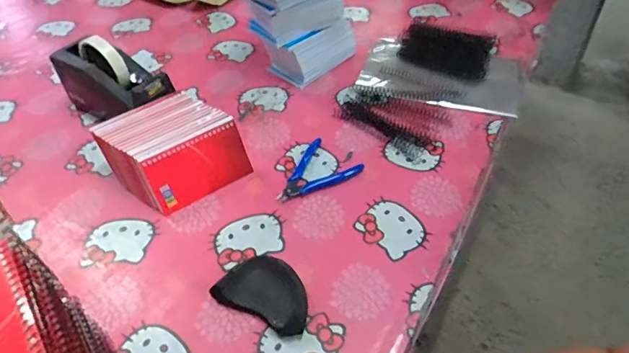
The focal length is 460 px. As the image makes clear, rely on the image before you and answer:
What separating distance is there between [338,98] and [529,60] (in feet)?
1.179

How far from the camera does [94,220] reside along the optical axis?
22.89 inches

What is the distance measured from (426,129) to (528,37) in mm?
333

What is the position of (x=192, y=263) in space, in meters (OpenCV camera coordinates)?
(-0.141, 0.101, 0.533)

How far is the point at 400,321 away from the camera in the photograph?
18.99 inches

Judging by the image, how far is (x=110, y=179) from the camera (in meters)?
0.625

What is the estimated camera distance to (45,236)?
56.4cm

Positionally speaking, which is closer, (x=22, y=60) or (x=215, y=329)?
(x=215, y=329)

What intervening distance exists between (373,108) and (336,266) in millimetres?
287

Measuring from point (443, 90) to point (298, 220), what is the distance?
33.1 centimetres

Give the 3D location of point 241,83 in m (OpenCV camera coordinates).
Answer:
(-0.125, -0.159, 0.781)

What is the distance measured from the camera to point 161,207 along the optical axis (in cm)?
57.9

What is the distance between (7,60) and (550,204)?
1681 mm

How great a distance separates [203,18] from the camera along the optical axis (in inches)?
37.27

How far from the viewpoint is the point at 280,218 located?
574mm

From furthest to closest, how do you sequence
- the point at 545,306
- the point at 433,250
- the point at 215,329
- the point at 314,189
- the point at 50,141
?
1. the point at 545,306
2. the point at 50,141
3. the point at 314,189
4. the point at 433,250
5. the point at 215,329

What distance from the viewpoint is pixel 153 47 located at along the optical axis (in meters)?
0.880

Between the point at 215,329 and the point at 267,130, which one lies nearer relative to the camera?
the point at 215,329

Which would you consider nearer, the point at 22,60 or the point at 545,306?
the point at 22,60

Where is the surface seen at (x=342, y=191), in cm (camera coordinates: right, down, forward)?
(3.7, 1.9, 60.3)

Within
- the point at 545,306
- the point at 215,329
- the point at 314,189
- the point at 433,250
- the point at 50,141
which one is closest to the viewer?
the point at 215,329

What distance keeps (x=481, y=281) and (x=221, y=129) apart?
117.1 centimetres

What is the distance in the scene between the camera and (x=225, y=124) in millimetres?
594
